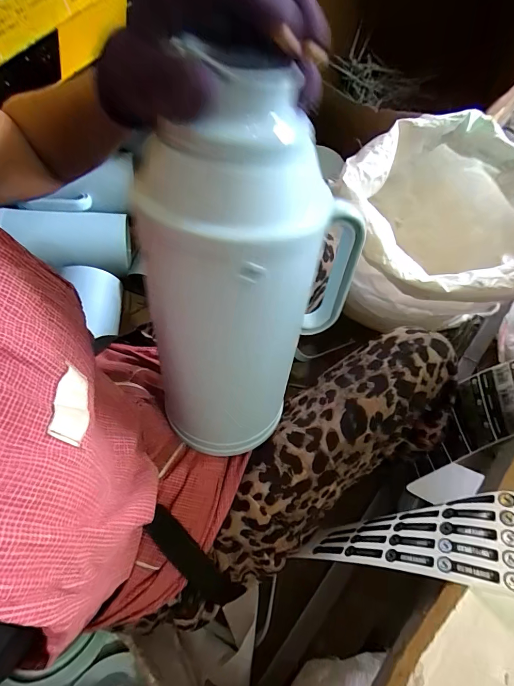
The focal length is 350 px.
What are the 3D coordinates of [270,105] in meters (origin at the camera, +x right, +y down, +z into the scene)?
(0.008, -0.142, 0.212)

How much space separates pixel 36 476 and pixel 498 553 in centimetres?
42.1

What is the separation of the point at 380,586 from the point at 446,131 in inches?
33.95

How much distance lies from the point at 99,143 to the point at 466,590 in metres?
0.54

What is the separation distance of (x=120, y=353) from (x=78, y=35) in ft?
1.30

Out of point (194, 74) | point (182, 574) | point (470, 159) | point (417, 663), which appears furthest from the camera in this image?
point (470, 159)

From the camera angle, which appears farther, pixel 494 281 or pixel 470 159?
pixel 470 159

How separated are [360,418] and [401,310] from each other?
301 millimetres

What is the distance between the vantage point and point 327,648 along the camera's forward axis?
0.70 m

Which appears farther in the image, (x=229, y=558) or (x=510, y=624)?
(x=229, y=558)

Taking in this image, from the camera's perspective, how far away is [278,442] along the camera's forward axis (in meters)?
0.46

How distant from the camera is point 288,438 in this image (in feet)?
1.52

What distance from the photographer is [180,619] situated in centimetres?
41.4

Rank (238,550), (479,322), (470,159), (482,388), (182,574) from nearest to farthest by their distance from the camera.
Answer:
(182,574), (238,550), (482,388), (470,159), (479,322)

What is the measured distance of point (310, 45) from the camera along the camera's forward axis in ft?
0.64

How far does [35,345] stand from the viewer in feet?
0.76

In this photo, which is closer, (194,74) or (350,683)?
(194,74)

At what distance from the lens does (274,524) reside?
442mm

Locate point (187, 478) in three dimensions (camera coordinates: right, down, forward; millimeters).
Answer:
(-80, 155, 407)

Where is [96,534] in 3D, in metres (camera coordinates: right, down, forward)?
(-0.101, 0.120, 0.223)

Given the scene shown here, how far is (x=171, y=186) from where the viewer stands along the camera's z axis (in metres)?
0.23

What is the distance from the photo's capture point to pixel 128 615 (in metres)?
0.38

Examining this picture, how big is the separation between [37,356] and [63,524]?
0.343 ft
